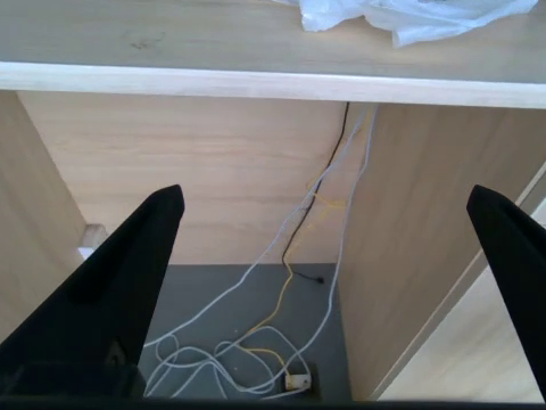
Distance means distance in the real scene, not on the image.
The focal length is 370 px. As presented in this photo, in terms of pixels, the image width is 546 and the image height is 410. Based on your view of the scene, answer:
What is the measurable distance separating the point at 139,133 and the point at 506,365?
886 mm

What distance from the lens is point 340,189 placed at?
3.188 ft

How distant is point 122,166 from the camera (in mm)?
940

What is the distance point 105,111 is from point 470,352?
854 mm

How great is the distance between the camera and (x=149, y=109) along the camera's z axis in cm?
83.1

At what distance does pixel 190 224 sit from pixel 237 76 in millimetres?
883

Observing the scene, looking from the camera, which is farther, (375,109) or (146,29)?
(375,109)

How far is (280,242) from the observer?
3.728ft

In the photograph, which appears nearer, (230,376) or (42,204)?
(42,204)

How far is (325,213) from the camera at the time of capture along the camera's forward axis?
1.042m

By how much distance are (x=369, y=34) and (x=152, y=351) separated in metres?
1.033

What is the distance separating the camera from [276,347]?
1060mm

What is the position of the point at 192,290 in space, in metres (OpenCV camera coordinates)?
(-0.245, 0.265, 1.160)

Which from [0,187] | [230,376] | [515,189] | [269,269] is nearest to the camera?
[515,189]

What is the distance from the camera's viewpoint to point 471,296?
45.6 cm

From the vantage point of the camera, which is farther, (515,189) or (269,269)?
(269,269)

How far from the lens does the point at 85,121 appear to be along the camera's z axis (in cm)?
84.7

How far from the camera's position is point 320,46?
0.888ft

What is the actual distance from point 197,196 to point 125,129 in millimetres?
246

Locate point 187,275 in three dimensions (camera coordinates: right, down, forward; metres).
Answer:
(-0.269, 0.222, 1.193)

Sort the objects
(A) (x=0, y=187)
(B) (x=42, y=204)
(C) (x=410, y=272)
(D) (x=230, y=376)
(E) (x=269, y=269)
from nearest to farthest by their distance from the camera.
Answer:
(C) (x=410, y=272)
(A) (x=0, y=187)
(B) (x=42, y=204)
(D) (x=230, y=376)
(E) (x=269, y=269)

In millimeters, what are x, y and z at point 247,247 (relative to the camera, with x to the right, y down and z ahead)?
(-79, 135, 1166)

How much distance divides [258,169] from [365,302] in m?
0.415
